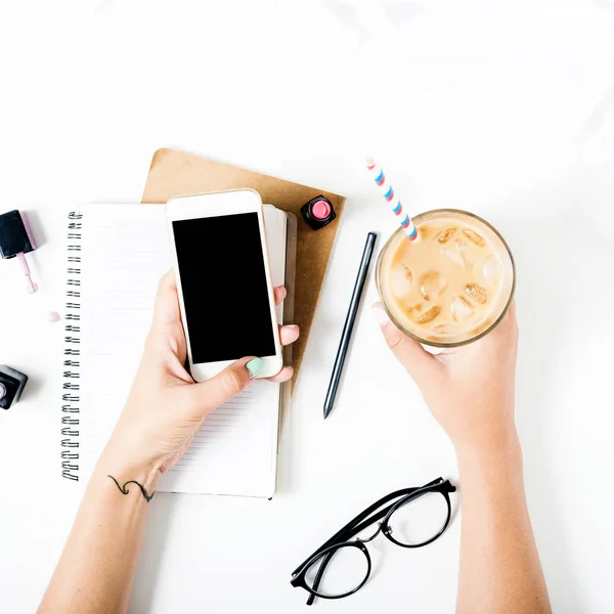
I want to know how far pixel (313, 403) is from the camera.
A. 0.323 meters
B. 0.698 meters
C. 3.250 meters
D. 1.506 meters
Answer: B
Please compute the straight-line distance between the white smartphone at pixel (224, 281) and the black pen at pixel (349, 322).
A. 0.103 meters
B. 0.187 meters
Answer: A
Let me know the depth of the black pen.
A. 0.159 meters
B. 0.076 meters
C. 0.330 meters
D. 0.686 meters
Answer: D
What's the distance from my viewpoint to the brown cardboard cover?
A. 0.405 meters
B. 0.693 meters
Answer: B
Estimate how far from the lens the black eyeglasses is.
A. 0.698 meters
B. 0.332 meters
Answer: A
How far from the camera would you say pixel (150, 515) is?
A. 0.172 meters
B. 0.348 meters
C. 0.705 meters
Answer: C
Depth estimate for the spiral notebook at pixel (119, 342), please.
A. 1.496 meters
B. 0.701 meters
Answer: B
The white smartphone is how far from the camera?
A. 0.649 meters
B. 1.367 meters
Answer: A
